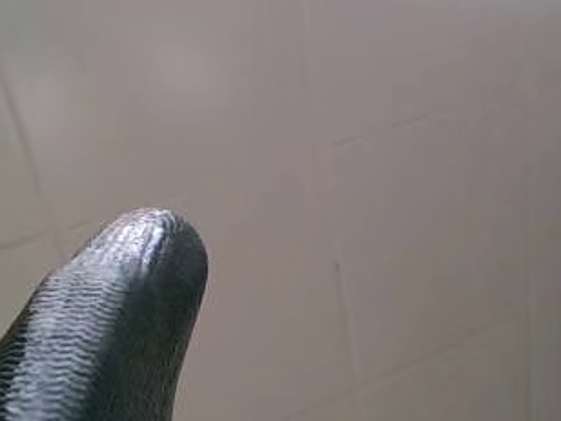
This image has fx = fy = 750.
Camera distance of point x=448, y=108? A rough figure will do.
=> 56 cm
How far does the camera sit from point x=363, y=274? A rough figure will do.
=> 60 cm
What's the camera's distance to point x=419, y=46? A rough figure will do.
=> 52 cm
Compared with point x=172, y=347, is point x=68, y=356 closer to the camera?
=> yes
